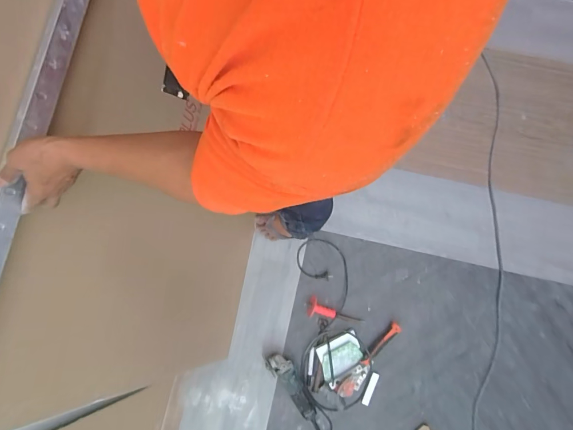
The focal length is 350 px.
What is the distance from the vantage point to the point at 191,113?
0.91 m

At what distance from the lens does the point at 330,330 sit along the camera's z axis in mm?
1288

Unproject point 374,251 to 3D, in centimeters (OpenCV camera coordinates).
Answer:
(34.1, 14.2, 135.4)

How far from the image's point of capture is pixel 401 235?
136.0cm

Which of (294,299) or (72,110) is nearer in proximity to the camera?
(72,110)

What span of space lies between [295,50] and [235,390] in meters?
1.35

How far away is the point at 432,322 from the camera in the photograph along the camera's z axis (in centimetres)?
131.2

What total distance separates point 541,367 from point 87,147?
1576mm

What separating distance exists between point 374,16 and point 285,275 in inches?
49.26

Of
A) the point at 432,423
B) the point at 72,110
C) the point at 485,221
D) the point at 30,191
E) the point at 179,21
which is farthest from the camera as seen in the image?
the point at 485,221

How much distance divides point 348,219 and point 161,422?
3.300 feet

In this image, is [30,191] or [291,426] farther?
[291,426]

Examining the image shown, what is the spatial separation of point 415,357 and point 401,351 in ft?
0.18

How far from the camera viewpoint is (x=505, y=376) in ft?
4.19

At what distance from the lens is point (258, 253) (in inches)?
53.62

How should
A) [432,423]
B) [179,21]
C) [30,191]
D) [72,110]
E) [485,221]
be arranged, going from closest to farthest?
1. [179,21]
2. [30,191]
3. [72,110]
4. [432,423]
5. [485,221]

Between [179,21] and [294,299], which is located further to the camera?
[294,299]

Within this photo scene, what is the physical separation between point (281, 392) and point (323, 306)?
1.110 ft

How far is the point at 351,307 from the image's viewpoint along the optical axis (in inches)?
51.56

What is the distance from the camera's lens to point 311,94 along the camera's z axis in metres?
0.16

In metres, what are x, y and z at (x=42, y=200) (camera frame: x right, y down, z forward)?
(-0.364, -0.021, 0.523)

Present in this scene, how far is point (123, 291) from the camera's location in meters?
0.80

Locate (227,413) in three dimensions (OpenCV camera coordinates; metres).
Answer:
(-0.215, 0.719, 1.272)
